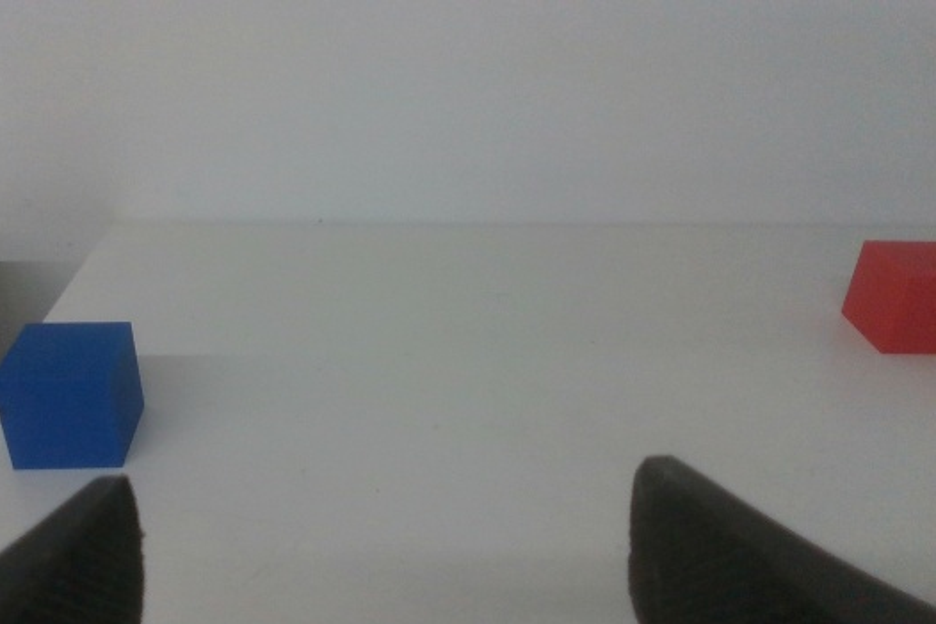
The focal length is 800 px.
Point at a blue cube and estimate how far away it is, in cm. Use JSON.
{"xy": [68, 379], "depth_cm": 36.0}
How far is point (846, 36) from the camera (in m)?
0.559
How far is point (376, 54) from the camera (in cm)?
57.7
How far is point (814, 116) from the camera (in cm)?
58.7
